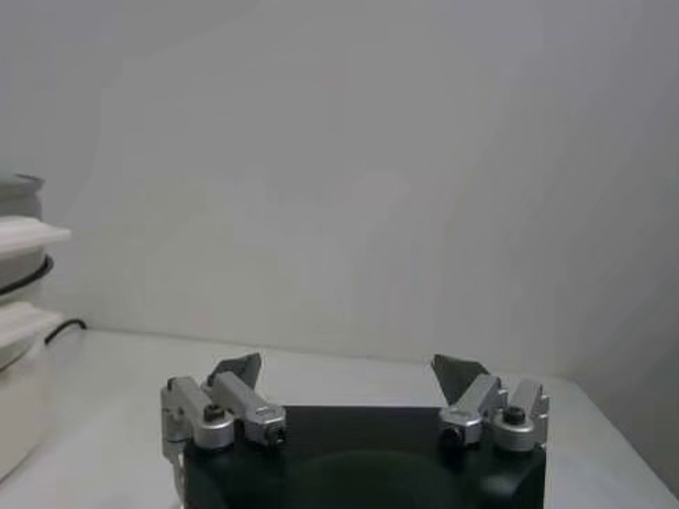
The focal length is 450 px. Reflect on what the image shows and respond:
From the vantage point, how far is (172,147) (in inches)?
22.51

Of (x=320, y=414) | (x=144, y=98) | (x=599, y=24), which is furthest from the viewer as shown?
(x=144, y=98)

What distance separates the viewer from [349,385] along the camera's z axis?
517 mm

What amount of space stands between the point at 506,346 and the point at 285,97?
1.351ft

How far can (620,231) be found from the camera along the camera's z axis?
53.2 centimetres

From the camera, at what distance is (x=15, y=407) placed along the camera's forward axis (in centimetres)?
32.8

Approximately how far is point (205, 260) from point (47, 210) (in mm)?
234

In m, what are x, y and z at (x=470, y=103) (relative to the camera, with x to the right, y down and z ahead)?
(0.150, -0.173, 0.522)

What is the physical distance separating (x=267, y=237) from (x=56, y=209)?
300mm

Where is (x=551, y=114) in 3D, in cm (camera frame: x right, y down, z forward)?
(23.8, -15.8, 51.5)

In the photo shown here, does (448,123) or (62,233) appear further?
(448,123)

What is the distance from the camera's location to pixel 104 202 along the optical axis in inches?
23.45

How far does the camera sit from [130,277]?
0.610 metres

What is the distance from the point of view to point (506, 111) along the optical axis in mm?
519

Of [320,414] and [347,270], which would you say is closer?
[320,414]

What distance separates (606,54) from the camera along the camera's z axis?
19.58 inches

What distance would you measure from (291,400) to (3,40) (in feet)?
1.909

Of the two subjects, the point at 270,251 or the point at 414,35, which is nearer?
the point at 414,35

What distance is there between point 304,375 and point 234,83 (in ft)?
1.190

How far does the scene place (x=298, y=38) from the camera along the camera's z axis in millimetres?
529

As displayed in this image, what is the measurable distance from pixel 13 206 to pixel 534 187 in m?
0.508

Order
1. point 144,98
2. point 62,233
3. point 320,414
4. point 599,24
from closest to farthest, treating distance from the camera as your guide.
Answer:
point 320,414 → point 62,233 → point 599,24 → point 144,98

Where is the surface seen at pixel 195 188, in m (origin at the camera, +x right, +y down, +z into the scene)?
(-0.186, -0.084, 0.579)
